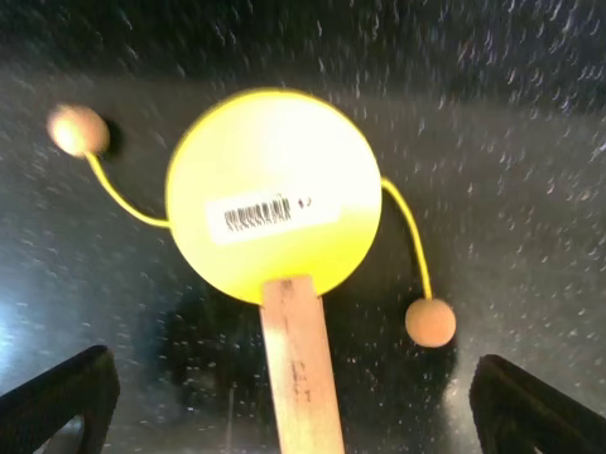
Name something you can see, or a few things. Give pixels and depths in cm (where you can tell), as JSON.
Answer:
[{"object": "rattle drum", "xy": [272, 197]}, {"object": "worktop", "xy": [600, 150], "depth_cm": 11.6}]

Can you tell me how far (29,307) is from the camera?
0.112 meters

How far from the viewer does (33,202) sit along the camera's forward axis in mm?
110

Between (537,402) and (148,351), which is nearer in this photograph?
(537,402)

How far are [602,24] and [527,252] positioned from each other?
0.066 m

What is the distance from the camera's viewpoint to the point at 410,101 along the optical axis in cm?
11.3

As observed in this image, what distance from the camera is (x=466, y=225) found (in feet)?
0.378

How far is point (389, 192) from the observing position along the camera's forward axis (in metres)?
0.114

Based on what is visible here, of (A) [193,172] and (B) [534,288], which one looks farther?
(B) [534,288]

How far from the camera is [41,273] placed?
111 mm

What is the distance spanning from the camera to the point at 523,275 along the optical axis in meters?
0.117

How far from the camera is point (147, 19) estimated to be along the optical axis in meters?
0.110

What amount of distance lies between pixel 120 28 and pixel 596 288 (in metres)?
0.150

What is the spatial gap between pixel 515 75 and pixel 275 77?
6.6 cm

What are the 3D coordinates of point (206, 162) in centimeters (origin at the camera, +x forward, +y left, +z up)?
(9.5, 2.2, 1.5)

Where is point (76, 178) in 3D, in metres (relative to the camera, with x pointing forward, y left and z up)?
(0.111, 0.061, 0.013)

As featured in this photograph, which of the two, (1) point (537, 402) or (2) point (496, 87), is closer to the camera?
(1) point (537, 402)

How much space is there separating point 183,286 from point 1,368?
0.056 metres
